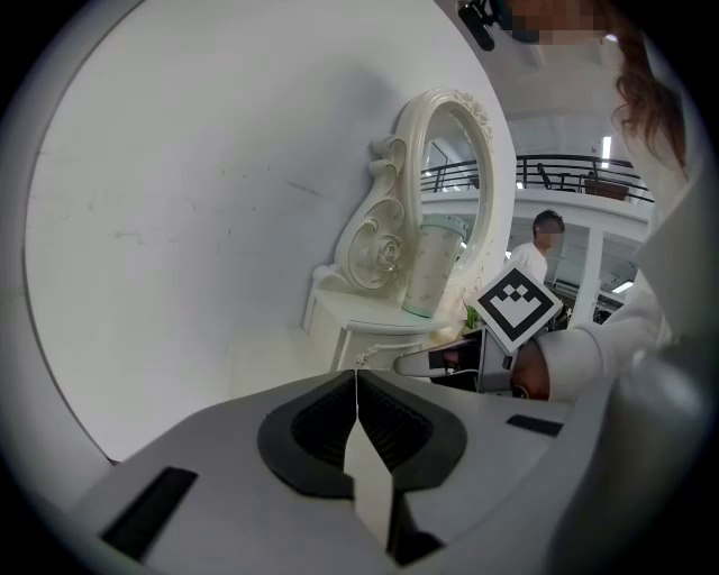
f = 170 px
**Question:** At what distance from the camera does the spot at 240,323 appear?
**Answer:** That's 25.9 cm.

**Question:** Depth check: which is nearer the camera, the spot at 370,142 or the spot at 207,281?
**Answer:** The spot at 207,281, I think.

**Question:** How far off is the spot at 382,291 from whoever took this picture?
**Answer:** I'd estimate 35.8 cm.

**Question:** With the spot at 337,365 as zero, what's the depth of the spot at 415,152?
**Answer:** 6.9 cm behind.

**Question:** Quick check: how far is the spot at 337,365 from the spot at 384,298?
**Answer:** 19.2 cm or so.

